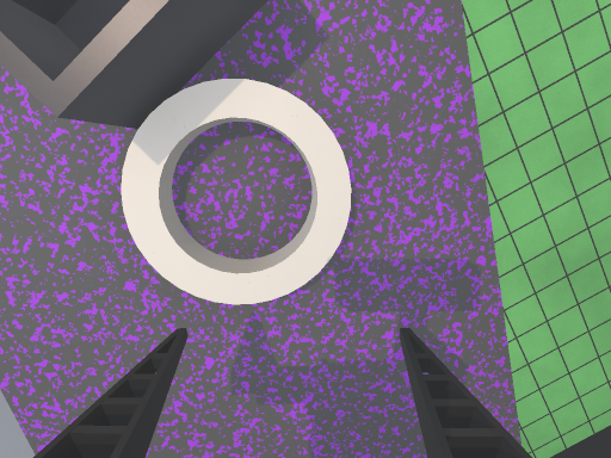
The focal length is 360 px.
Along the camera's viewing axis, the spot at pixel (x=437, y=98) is 19.8 cm out.
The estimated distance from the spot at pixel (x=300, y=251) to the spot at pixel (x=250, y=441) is 14.0 cm.
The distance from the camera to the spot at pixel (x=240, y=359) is 22.1 cm.
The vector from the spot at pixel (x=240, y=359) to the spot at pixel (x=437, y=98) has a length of 18.9 cm.
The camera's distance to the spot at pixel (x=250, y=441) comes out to 23.4 cm.
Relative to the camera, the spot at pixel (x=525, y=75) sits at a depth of 20.2 cm.
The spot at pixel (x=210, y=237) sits 20.3 cm from the camera.
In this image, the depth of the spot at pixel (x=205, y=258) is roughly 19.1 cm.
